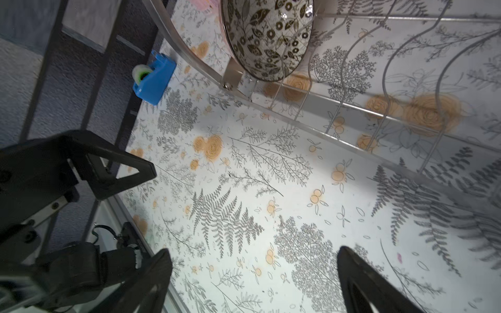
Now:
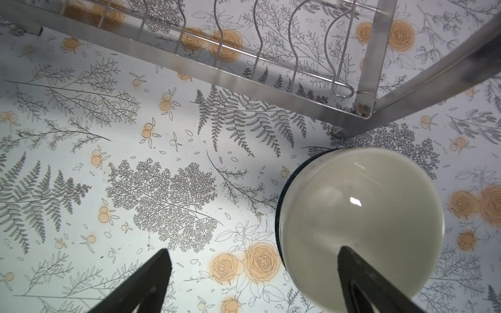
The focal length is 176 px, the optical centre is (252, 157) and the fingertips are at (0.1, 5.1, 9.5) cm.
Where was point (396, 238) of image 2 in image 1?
out of view
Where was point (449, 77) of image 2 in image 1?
out of view
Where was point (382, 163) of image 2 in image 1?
out of view
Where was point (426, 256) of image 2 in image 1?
out of view
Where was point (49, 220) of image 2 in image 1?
[236, 242]
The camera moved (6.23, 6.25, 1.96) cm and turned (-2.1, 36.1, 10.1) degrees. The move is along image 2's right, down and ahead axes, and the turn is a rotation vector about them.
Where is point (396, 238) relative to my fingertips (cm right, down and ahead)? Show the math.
Match in image 1: out of view, so can't triangulate
Depth ≈ 13.4 cm
Right of the camera ≈ 11.0 cm
Down from the camera ≈ 5.8 cm
From the fingertips = (right, down, depth) − fingertips = (11.0, 5.8, 13.4) − (0.1, 5.1, 9.5) = (10.9, 0.7, 3.9) cm
Between the fingers? no
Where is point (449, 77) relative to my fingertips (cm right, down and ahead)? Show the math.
Match in image 1: out of view, so can't triangulate
Depth ≈ 9.2 cm
Right of the camera ≈ 10.3 cm
Down from the camera ≈ -4.0 cm
From the fingertips = (right, down, depth) − fingertips = (10.3, -4.0, 9.2) − (0.1, 5.1, 9.5) = (10.2, -9.1, -0.3) cm
Between the fingers? no
